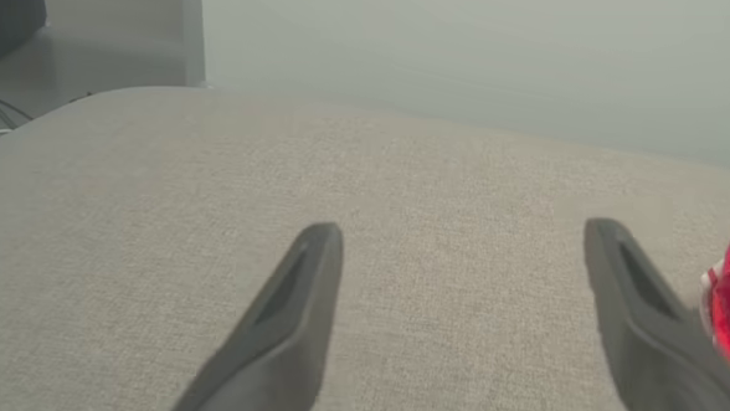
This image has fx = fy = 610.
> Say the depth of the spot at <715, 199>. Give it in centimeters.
That's 39.6 cm.
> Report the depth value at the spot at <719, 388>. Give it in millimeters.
Roughly 65 mm.
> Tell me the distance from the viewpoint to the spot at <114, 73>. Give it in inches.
Depth: 63.2 in.
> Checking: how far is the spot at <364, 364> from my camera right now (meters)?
Close to 0.255 m.
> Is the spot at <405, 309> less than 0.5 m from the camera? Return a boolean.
True
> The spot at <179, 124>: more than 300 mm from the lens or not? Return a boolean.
True
